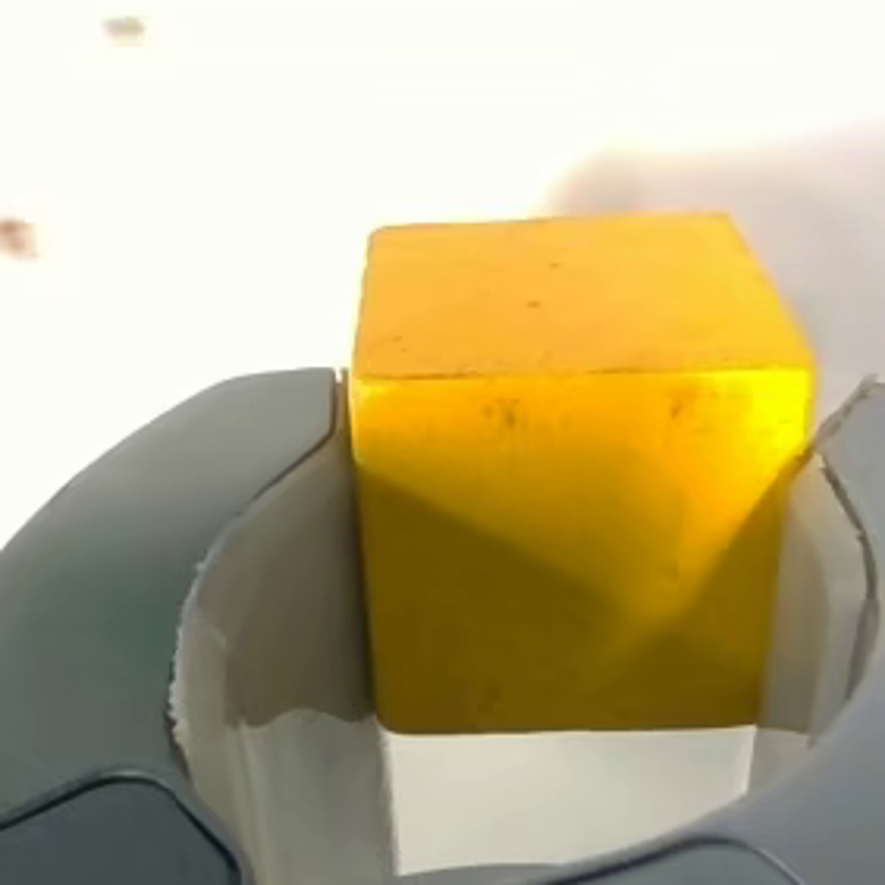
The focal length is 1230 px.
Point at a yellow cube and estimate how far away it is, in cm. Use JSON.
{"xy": [575, 462], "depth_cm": 10.1}
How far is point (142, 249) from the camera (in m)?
0.20
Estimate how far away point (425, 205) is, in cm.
19.2
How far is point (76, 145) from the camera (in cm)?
19.4
